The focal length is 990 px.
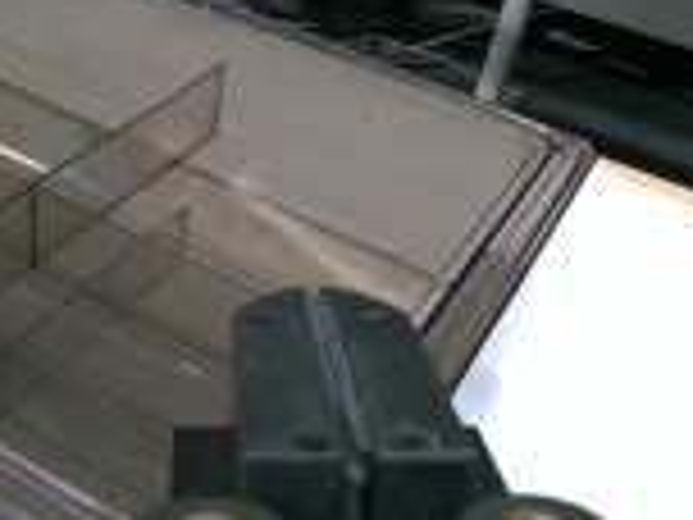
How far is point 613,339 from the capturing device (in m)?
0.32

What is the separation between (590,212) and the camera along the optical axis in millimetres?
374

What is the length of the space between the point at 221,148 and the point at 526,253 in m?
0.09

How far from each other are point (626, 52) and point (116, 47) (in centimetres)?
205.1

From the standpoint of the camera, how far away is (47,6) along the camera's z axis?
229 mm

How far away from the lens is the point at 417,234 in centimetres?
21.0

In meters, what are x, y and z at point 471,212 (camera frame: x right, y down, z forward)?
(0.025, -0.009, 0.206)

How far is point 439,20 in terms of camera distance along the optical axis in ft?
6.86

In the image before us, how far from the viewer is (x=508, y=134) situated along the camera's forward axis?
0.651 ft

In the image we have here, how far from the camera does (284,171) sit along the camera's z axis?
0.715 feet

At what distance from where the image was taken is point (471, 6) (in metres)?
2.04

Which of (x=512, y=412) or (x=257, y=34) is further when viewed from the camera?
(x=512, y=412)

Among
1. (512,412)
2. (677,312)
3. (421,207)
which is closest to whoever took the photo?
(421,207)

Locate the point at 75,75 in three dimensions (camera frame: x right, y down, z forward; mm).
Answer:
(-65, -44, 232)

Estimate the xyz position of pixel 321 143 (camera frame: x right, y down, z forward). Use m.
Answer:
(-0.006, -0.025, 0.214)

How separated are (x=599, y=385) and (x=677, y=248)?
90 mm

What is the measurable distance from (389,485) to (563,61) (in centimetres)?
215.4

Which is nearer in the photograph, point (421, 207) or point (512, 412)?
point (421, 207)

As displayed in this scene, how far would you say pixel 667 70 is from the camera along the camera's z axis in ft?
7.05

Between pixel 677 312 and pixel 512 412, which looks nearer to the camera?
pixel 512 412

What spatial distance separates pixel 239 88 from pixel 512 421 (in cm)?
12.3

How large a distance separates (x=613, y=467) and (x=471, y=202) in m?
0.10

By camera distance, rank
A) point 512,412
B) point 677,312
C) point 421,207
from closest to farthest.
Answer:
point 421,207 < point 512,412 < point 677,312
